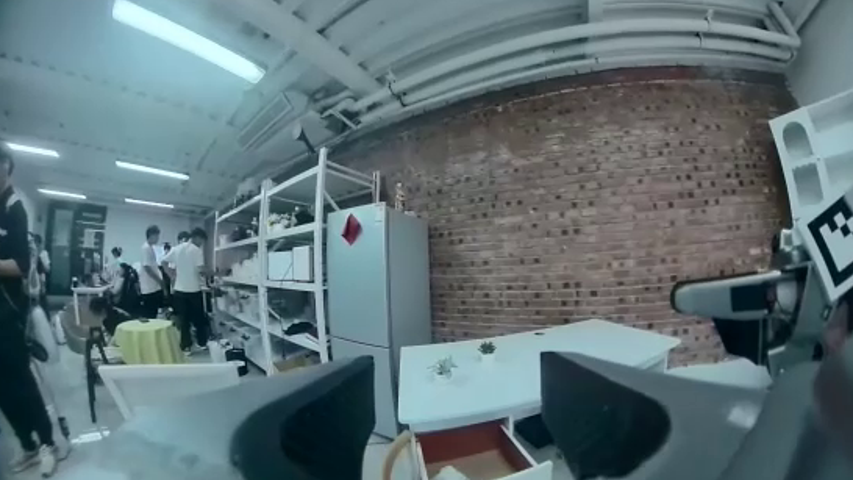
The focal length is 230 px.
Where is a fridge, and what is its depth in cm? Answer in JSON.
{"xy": [377, 247], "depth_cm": 127.9}
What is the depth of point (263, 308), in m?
1.675
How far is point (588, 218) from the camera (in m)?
1.352
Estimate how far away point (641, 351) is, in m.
0.723
